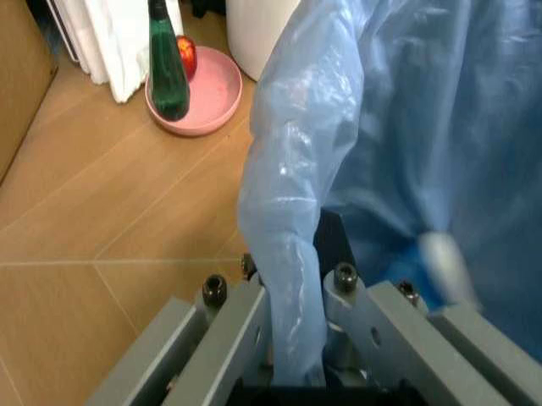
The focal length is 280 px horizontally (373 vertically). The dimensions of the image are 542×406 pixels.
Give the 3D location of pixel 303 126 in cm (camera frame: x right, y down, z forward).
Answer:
(1.2, -2.0, 9.5)

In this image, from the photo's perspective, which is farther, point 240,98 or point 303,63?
point 240,98

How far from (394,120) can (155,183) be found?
445 millimetres

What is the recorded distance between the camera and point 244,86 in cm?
65.3

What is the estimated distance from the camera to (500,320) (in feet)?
0.640

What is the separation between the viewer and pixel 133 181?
0.515m

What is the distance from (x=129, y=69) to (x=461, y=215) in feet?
1.989

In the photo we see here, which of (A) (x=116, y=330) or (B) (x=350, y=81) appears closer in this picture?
(B) (x=350, y=81)

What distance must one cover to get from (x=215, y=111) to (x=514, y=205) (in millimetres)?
529

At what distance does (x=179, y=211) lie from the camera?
496 mm

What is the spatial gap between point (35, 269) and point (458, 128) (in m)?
0.566

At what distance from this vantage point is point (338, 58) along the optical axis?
10.5 cm

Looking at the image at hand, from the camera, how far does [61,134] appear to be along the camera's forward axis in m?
0.544

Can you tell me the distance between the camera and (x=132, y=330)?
40.9 centimetres

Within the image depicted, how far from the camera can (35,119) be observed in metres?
0.552

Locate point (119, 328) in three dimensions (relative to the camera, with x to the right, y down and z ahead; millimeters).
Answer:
(-223, 140, 408)

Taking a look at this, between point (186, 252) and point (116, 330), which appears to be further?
point (186, 252)
